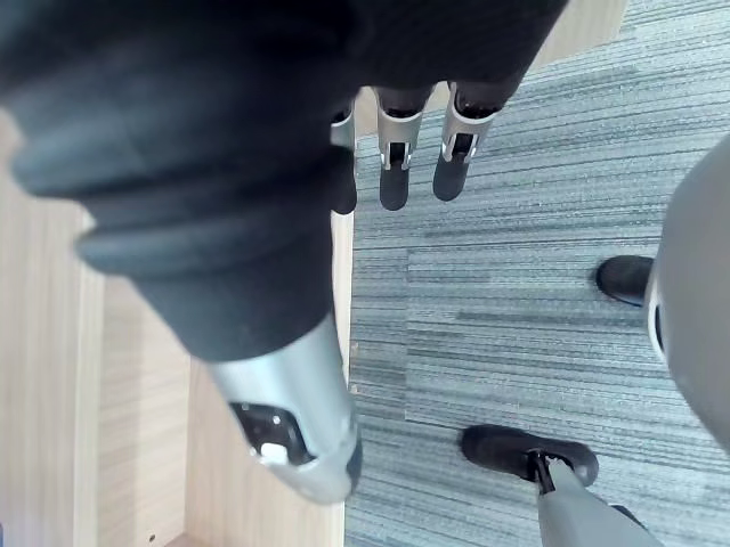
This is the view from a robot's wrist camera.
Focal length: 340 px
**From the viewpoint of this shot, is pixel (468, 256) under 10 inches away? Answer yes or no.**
no

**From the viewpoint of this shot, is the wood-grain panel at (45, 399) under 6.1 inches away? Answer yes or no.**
no

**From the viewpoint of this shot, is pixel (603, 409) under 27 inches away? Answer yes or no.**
yes

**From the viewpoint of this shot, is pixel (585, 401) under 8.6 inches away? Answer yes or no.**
no

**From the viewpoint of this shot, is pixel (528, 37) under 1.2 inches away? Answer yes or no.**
no

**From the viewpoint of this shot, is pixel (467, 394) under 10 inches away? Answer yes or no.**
no

